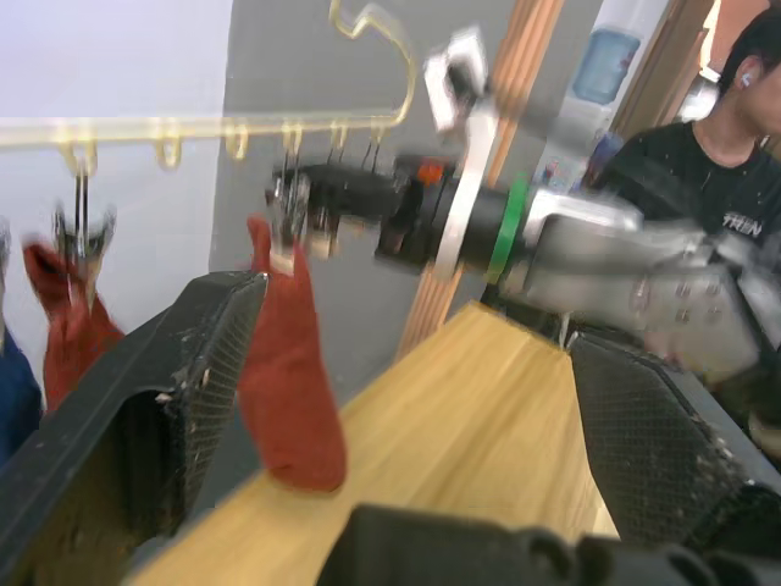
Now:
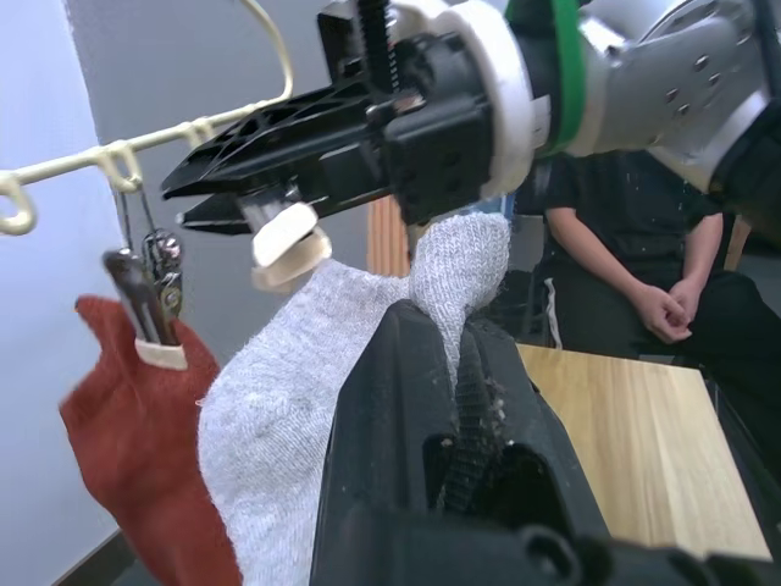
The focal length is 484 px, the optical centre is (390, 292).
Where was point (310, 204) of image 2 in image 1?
moved
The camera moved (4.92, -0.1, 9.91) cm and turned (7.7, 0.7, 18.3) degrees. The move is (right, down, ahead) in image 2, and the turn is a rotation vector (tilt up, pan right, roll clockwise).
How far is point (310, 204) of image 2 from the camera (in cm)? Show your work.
Same point in image 1: it moved, so can't triangulate
Depth ≈ 15.9 cm
